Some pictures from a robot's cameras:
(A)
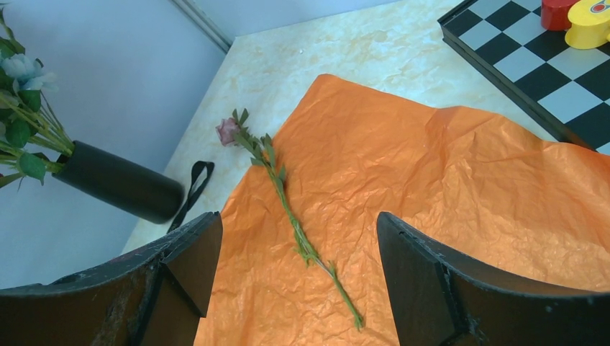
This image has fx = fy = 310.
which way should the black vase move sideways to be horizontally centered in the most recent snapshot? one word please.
right
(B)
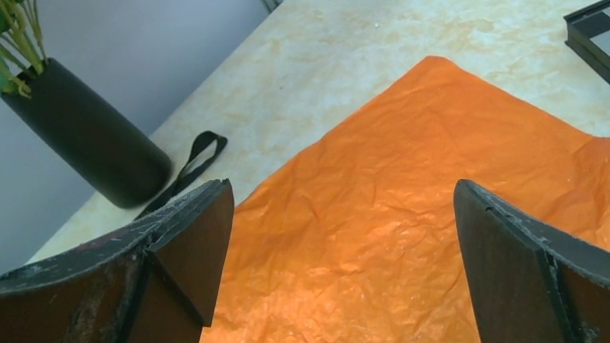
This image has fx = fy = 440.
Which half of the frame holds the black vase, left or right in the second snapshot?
left
